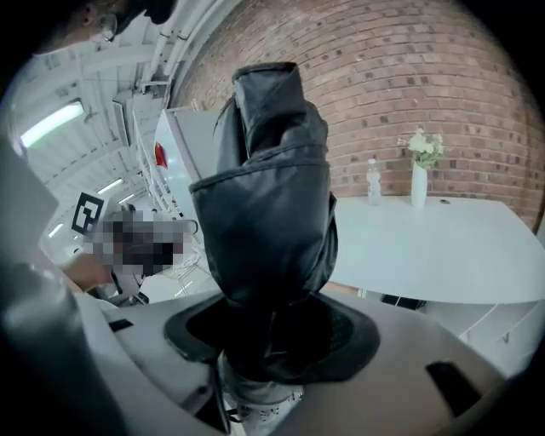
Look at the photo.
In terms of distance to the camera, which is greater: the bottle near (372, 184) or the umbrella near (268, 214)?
the bottle

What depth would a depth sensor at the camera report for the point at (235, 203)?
63 millimeters

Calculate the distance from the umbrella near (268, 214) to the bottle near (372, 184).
648 millimeters

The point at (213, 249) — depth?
71 millimeters

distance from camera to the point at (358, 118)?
465 millimeters

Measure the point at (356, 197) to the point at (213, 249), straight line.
818 millimeters

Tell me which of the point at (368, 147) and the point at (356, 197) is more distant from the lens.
the point at (356, 197)

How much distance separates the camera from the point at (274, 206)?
64 millimeters

